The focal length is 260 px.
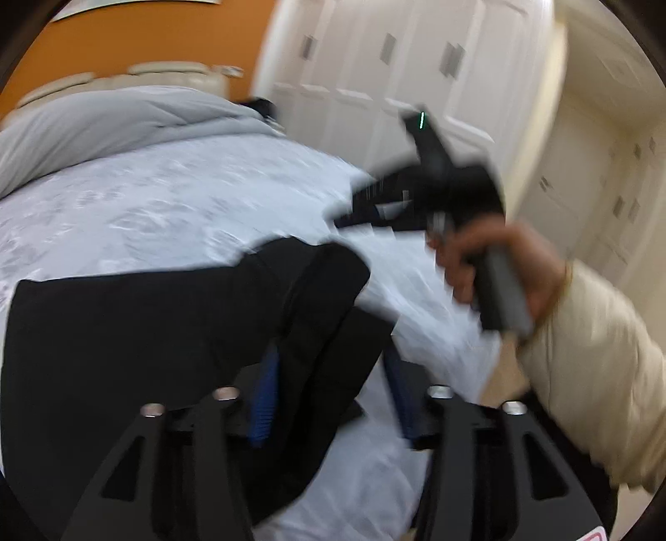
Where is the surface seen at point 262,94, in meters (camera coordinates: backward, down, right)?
(-1.883, -1.731, -0.667)

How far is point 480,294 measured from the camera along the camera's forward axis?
0.547 feet

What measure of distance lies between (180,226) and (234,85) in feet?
7.16

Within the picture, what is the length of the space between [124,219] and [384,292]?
41.2 cm

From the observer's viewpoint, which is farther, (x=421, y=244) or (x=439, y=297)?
(x=421, y=244)

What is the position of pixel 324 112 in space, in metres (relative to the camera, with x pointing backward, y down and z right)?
(-1.636, -1.248, -0.074)

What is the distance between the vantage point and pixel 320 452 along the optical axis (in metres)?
0.13

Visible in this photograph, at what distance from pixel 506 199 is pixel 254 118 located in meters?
1.48

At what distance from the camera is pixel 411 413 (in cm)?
7.1

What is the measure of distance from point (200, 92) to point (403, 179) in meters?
1.50

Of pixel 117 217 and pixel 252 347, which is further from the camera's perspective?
pixel 117 217

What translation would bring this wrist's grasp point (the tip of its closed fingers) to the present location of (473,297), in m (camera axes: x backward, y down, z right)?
(-0.049, -0.021, 0.108)

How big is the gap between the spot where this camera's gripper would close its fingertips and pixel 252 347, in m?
0.08

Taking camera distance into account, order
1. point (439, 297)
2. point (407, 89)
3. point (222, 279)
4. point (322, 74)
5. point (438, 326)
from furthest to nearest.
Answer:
point (322, 74)
point (407, 89)
point (439, 297)
point (438, 326)
point (222, 279)

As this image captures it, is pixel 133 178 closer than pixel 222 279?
No

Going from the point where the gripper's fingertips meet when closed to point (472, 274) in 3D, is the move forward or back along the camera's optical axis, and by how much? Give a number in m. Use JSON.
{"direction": "forward", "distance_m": 0.043}

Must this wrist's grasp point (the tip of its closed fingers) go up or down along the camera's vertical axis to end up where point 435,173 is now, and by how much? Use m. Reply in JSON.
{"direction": "up", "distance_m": 0.108}

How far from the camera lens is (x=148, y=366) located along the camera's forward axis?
14.7 centimetres

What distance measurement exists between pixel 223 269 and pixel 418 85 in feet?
5.15

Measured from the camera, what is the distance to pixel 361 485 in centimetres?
13.3

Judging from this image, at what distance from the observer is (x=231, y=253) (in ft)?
0.99

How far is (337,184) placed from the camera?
65.0 cm

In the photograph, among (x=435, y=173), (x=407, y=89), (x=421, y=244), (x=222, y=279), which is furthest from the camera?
(x=407, y=89)

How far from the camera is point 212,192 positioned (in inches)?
17.25

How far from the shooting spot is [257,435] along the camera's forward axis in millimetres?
64

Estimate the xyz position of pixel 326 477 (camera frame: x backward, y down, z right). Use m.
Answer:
(-0.135, 0.132, -0.005)

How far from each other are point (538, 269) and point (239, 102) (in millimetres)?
2460
